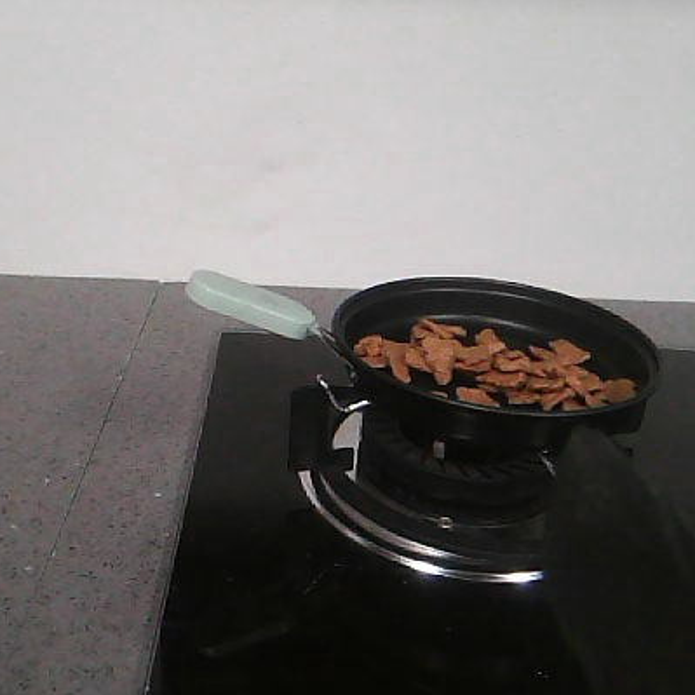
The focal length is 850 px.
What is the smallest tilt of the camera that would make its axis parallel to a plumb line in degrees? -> 63°
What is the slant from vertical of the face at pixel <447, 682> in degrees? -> 89°
